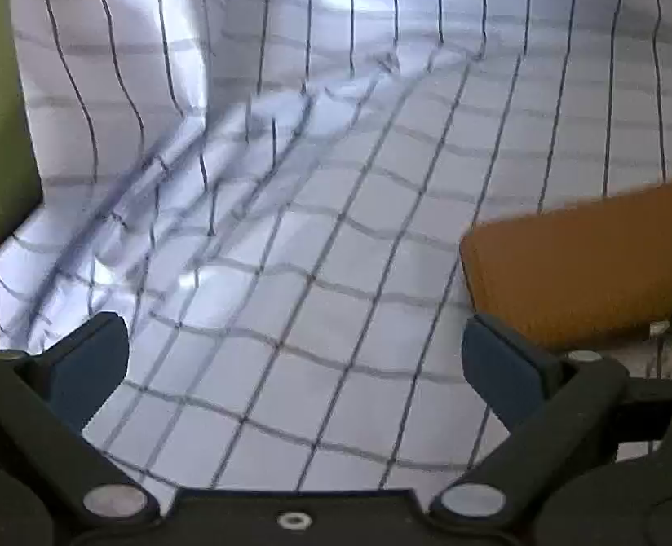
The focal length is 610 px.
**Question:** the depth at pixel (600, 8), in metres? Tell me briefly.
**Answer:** Relative to the camera, pixel (600, 8) sits at a depth of 0.386 metres.

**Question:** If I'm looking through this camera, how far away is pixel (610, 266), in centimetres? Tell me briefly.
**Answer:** Looking through the camera, pixel (610, 266) is about 24.7 centimetres away.

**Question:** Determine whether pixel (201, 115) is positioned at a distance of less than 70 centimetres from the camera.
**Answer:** yes

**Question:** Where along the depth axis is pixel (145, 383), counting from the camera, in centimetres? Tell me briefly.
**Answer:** From the viewpoint of this photo, pixel (145, 383) is 29.1 centimetres away.

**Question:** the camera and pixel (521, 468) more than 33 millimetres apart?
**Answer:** yes

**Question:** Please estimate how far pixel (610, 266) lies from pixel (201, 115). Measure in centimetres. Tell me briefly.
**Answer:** distance from pixel (610, 266) to pixel (201, 115) is roughly 23.1 centimetres

